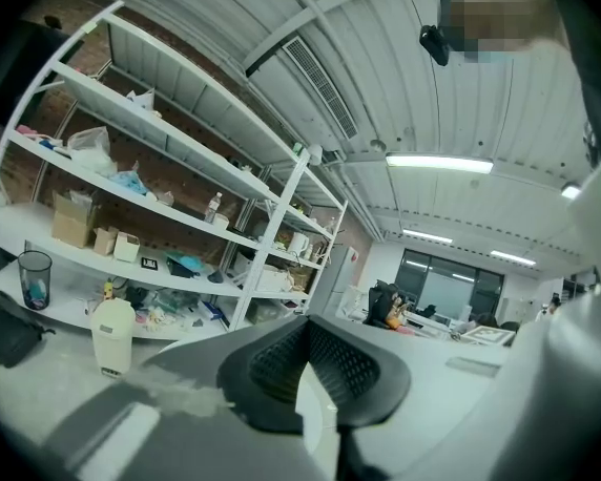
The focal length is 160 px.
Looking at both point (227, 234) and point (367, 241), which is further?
point (367, 241)

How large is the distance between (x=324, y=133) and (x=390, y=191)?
6.146ft

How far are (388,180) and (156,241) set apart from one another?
10.941ft

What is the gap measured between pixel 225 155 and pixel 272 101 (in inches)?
33.21

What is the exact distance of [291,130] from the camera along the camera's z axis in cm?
172.4

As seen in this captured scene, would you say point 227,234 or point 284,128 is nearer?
point 227,234

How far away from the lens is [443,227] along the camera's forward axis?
8.671 feet

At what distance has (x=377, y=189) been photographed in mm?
2910

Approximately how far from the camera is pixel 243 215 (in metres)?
1.643

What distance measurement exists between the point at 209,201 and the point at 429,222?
3.939 meters

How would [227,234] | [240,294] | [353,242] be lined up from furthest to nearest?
[353,242] > [240,294] > [227,234]

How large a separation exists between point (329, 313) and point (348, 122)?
287.3cm

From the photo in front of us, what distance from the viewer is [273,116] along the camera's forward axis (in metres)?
1.605

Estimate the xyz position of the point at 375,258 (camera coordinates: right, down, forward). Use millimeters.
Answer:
(2503, 629, 4989)

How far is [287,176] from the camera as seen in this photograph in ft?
5.670

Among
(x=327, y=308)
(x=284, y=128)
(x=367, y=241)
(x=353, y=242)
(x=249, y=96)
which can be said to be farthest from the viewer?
(x=367, y=241)

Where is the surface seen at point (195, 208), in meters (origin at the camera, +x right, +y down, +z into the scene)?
(-1.004, -0.301, 1.341)

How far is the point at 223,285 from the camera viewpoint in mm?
1155

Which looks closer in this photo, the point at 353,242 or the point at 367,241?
the point at 353,242

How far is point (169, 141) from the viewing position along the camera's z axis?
2.423ft

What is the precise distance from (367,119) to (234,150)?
1.598 m

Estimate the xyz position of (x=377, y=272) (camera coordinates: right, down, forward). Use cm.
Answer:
(250.1, 105.7, 481.3)

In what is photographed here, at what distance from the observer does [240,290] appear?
120.6cm
